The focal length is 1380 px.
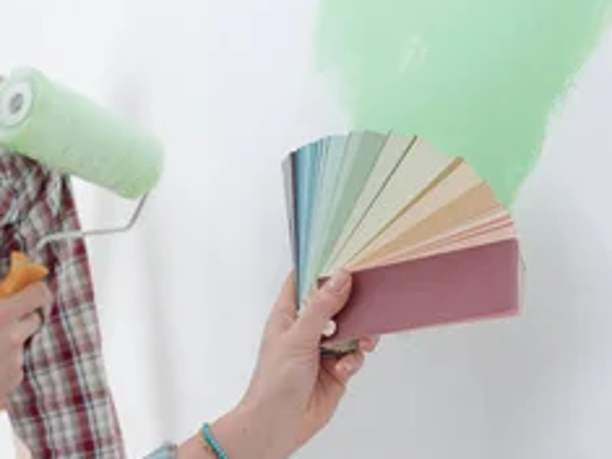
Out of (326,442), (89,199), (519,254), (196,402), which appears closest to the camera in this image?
(519,254)

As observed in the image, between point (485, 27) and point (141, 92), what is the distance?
562mm

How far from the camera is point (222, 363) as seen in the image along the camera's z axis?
127cm

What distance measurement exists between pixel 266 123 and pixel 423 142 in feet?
1.01

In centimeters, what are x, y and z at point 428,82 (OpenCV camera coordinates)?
(8, -10, 94)

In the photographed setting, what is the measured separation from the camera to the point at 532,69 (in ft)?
2.84

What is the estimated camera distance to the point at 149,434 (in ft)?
4.79

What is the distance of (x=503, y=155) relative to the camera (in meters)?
0.90

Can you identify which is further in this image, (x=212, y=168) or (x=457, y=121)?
(x=212, y=168)

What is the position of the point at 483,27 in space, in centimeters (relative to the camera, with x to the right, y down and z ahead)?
(11, -13, 89)

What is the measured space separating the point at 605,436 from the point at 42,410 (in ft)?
2.05

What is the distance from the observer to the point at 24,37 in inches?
69.2

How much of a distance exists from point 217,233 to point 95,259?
1.17ft

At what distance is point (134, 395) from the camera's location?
58.9 inches

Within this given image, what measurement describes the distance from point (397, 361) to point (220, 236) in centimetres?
29

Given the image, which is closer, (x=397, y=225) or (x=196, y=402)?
(x=397, y=225)

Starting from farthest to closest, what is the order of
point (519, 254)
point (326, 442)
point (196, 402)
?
1. point (196, 402)
2. point (326, 442)
3. point (519, 254)

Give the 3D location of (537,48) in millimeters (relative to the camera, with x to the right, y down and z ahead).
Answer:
(139, -110, 860)

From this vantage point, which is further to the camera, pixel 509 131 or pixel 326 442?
pixel 326 442

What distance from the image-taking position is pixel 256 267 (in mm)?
1183

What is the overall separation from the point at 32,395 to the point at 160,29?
370mm

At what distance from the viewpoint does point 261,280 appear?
118cm

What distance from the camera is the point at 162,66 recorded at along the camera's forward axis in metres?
1.33
